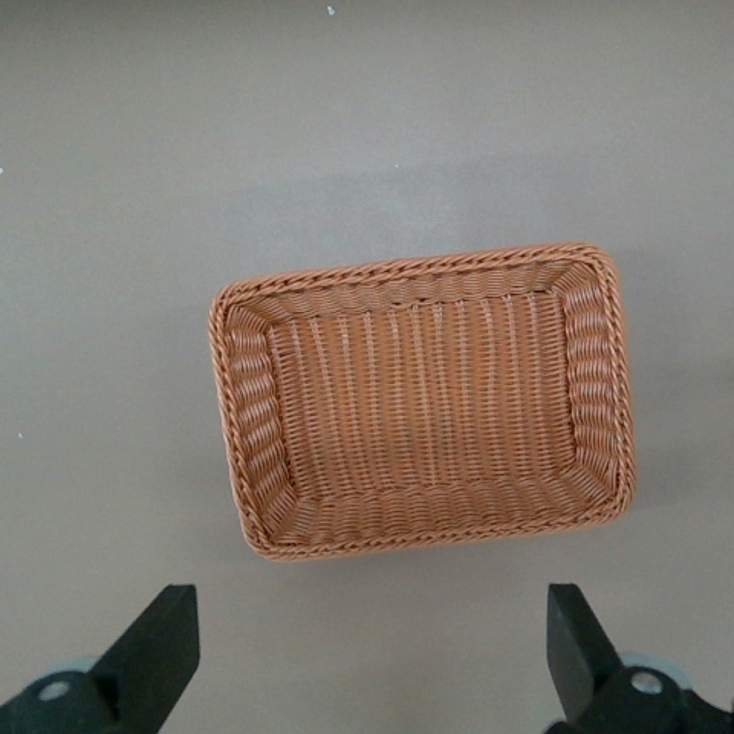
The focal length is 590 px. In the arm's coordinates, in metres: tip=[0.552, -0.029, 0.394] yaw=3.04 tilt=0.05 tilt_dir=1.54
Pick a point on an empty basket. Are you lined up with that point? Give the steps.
Empty basket: at (422, 268)
Going straight down, the gripper lands at: (399, 384)
Offset right in the picture ~ 0.023 m
Offset up in the picture ~ 0.103 m
Picture right, in the arm's axes = (cos(yaw), sin(yaw)) = (cos(3.04), sin(3.04)) = (-0.995, 0.101)
Picture up, in the arm's axes = (-sin(yaw), cos(yaw)) = (-0.101, -0.995)
Move = offset right * picture right + offset up * picture up = 0.023 * (-0.995, 0.101) + 0.103 * (-0.101, -0.995) = (-0.033, -0.100) m
Target = tip + move = (0.552, -0.029) + (-0.033, -0.100) = (0.519, -0.129) m
Length of the move = sqrt((-0.033)**2 + (-0.100)**2) = 0.105 m
Lined up (within 0.02 m)? 0.105 >= 0.02, so no
